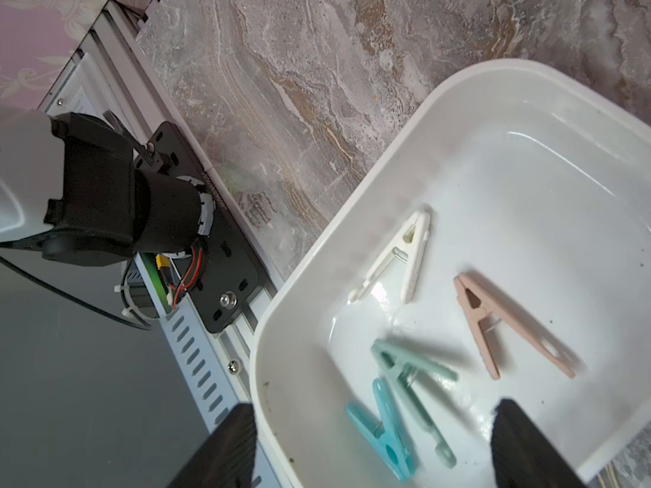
How much approach distance remains between the fingertips and the pale clothespin seen at (479, 302)? [cm] Format: JSON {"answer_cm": 13.5}
How far off are the gripper fingertips from the white clothespin seen at (408, 244)? [cm] Format: JSON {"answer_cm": 18.0}
